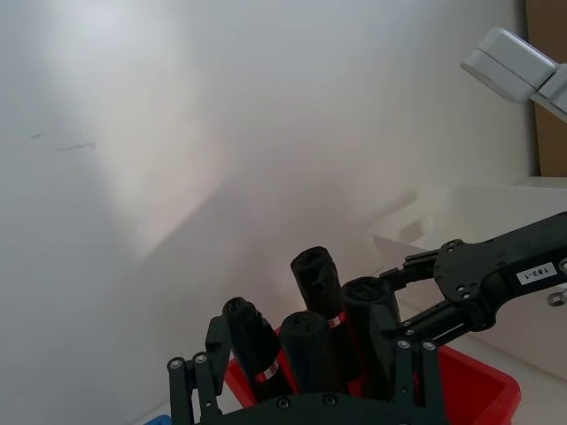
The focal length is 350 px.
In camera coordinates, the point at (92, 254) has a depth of 16 inches.
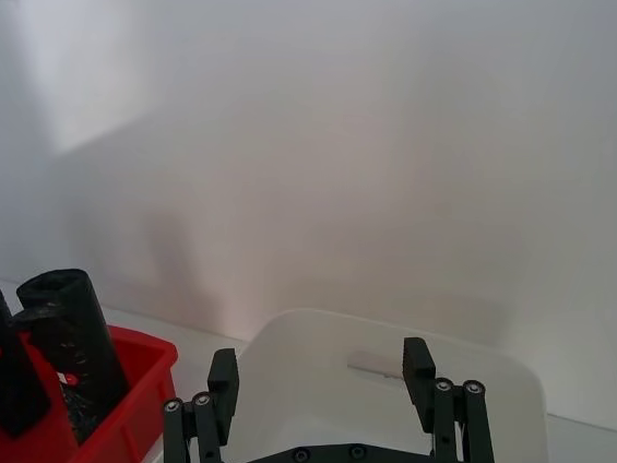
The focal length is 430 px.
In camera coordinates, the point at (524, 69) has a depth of 11 inches.
